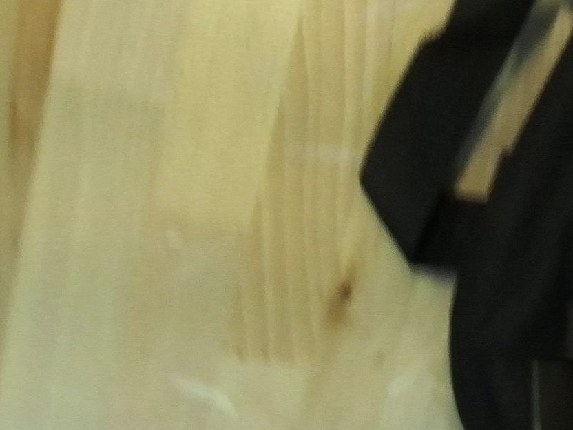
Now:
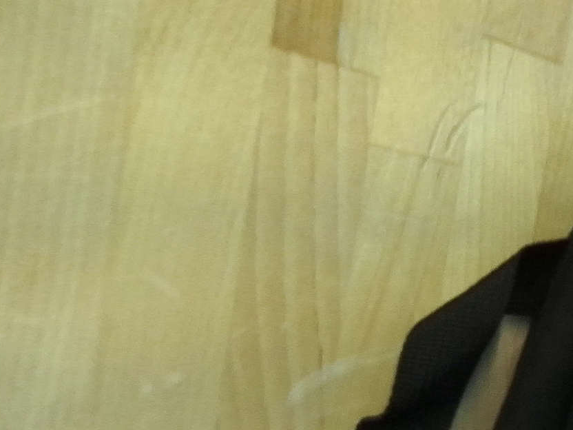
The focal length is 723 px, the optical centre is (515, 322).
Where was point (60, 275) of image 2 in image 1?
out of view
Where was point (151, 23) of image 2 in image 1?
out of view
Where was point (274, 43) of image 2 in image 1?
out of view
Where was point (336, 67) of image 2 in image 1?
out of view
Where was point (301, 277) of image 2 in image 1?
out of view
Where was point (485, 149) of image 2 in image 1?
out of view
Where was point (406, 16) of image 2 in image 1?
out of view
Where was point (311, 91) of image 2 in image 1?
out of view
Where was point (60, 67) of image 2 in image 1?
out of view
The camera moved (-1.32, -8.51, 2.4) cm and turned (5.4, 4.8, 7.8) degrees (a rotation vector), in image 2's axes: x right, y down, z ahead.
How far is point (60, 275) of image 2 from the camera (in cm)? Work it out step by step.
In image 1: out of view, so can't triangulate
Depth by eye ~ 16.5 cm
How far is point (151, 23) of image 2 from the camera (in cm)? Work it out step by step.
In image 1: out of view, so can't triangulate
Depth by eye ~ 16.8 cm
